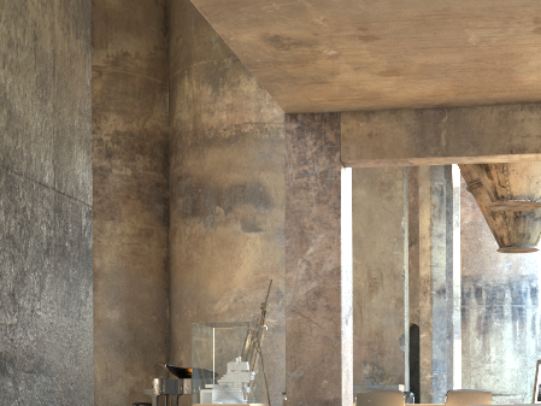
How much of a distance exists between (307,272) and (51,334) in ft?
23.3

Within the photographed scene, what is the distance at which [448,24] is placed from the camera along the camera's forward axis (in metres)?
9.07

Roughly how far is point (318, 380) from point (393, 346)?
275 inches

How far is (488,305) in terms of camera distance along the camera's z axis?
24.1 m

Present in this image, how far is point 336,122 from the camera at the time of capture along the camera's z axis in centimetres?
1172

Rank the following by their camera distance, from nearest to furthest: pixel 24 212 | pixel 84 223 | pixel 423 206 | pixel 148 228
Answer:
pixel 24 212
pixel 84 223
pixel 423 206
pixel 148 228

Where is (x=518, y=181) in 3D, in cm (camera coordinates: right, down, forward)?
(360, -33, 1544)

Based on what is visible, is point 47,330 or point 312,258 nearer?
point 47,330

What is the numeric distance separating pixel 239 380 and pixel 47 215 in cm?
2014

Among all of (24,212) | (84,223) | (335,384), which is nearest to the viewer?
(24,212)

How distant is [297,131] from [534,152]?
2.55m

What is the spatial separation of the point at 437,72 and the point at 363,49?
37.9 inches

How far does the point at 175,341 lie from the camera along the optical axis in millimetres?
26859

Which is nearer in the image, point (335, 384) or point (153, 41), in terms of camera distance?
point (335, 384)

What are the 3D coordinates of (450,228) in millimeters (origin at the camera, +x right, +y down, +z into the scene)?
(3252, 435, 19285)

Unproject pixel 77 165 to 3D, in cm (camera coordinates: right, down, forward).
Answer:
(-84, -15, 492)

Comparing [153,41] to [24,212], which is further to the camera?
[153,41]

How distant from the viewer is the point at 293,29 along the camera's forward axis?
9.30 meters

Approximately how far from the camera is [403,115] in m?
11.6

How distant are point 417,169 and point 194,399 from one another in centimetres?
1828

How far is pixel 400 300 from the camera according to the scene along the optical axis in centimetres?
1817

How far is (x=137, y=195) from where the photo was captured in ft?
90.6

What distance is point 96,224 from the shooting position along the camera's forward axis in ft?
88.7
